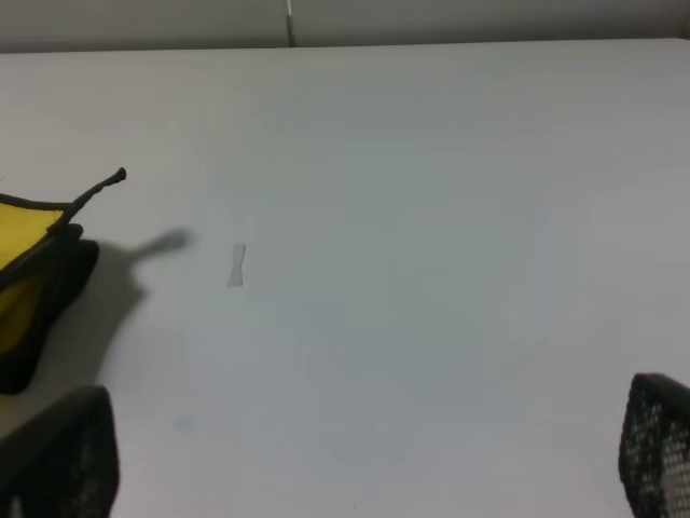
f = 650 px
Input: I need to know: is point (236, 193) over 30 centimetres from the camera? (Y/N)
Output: Y
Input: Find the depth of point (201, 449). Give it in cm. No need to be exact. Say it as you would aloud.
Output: Thirty-seven centimetres
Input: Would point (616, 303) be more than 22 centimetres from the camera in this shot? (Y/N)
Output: Y
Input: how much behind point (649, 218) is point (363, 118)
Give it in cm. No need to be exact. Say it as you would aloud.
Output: Nine centimetres
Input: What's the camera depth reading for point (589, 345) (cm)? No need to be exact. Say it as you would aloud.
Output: Forty-two centimetres
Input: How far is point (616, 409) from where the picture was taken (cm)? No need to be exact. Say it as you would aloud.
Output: Thirty-eight centimetres
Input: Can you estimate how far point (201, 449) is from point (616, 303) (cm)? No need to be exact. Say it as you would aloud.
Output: Twenty-eight centimetres
